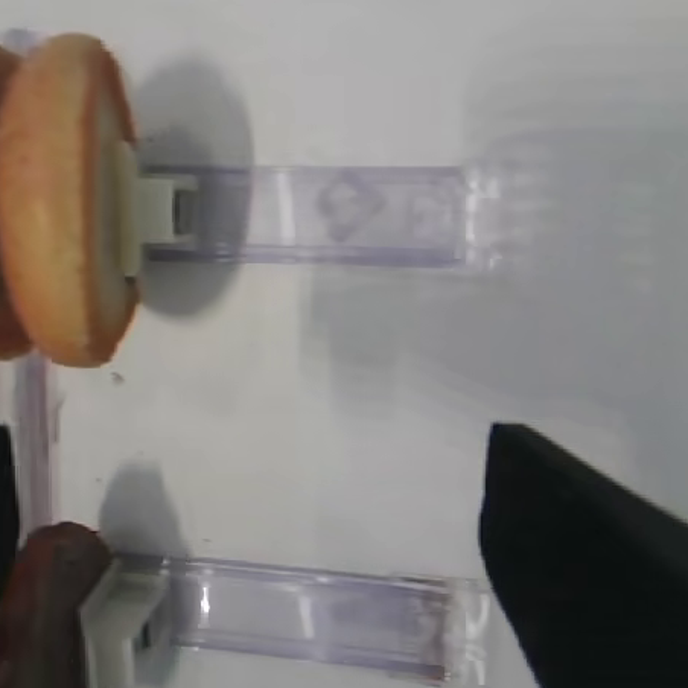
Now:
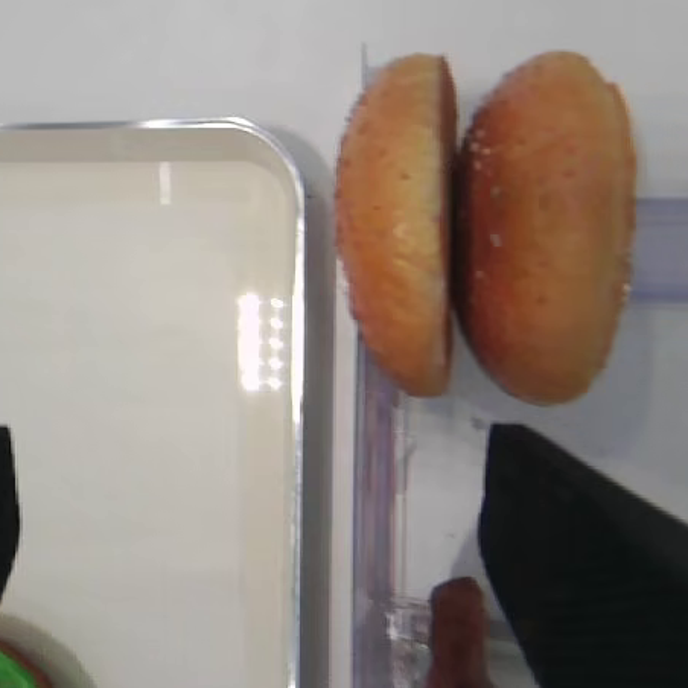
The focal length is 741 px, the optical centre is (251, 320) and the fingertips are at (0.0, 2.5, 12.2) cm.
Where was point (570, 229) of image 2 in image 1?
[28, 212]
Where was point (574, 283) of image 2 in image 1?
[40, 261]
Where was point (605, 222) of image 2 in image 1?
[59, 206]
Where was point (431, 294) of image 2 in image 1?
out of view
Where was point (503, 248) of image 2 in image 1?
out of view
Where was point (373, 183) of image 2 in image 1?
out of view
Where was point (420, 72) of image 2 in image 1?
out of view
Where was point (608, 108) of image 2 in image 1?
[72, 97]
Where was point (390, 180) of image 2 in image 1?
out of view
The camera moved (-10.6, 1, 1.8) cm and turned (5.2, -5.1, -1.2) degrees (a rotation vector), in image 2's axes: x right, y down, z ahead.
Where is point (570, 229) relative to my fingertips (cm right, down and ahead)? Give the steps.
In image 1: (28, 212)
Lens distortion: small
Without the rotation = (28, 212) rotated by (-5.2, 5.1, 1.2) degrees = (101, 278)
Parallax in x = 101 − 570 = -469 px
Pixels from centre = 101 − 251 = -150 px
Depth = (focal length × move right − pixels from centre × move ahead) / parallax = (741 × (-10.6) − (-150) × 1.8) / (-469) = (-7854.6 − (-270)) / (-469) = -7584.6 / (-469) = 16.2 cm
Right of the camera = (x − centre x) × depth / focal length = (570 − 251) × 16.2 / 741 = 7.0 cm
Down from the camera = (y − centre y) × depth / focal length = (229 − 320) × 16.2 / 741 = -2.0 cm
Offset = (right, down, depth) − fingertips = (7.0, -2.0, 16.2) − (0.0, 2.5, 12.2) = (7.0, -4.5, 4.0) cm
Between the fingers? no
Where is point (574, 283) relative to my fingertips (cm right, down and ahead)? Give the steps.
In image 1: (40, 261)
Lens distortion: small
Without the rotation = (40, 261) rotated by (-5.2, 5.1, 1.2) degrees = (111, 325)
Parallax in x = 111 − 574 = -463 px
Pixels from centre = 111 − 251 = -140 px
Depth = (focal length × move right − pixels from centre × move ahead) / parallax = (741 × (-10.6) − (-140) × 1.8) / (-463) = (-7854.6 − (-252)) / (-463) = -7602.6 / (-463) = 16.4 cm
Right of the camera = (x − centre x) × depth / focal length = (574 − 251) × 16.4 / 741 = 7.1 cm
Down from the camera = (y − centre y) × depth / focal length = (283 − 320) × 16.4 / 741 = -0.8 cm
Offset = (right, down, depth) − fingertips = (7.1, -0.8, 16.4) − (0.0, 2.5, 12.2) = (7.1, -3.3, 4.2) cm
Between the fingers? no
